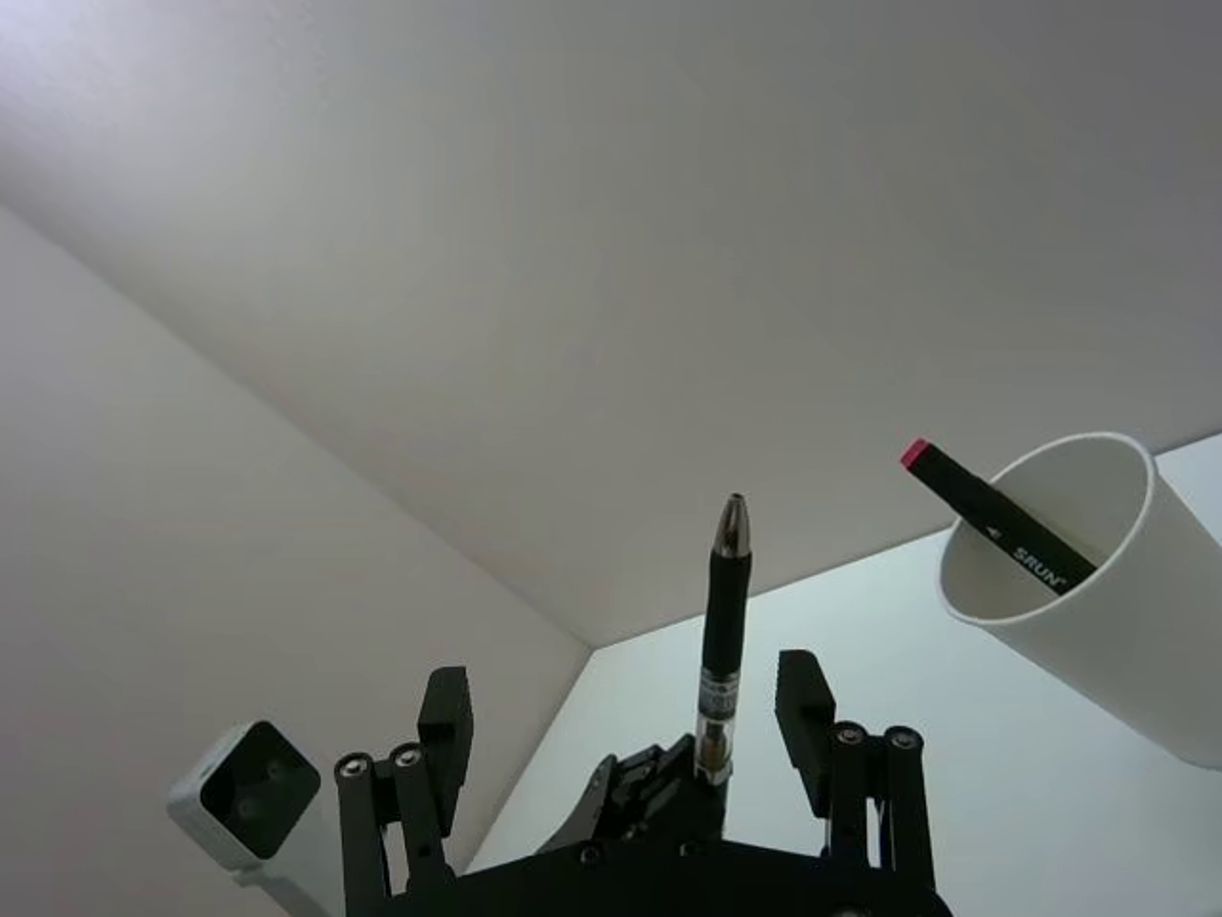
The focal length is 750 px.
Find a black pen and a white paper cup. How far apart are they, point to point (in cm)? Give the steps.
Black pen: pixel (732, 545), depth ≈ 20.4 cm
White paper cup: pixel (1131, 639), depth ≈ 24.5 cm
Difference across the image ≈ 14.3 cm
Depth difference = 24.5 - 20.4 = 4.1 cm
Straight-line distance = √(difference across the image² + depth difference²) = √(14.3² + 4.1²) = 14.9 cm
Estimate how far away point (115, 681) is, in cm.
70.8
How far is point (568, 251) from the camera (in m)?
0.496
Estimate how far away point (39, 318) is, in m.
0.763
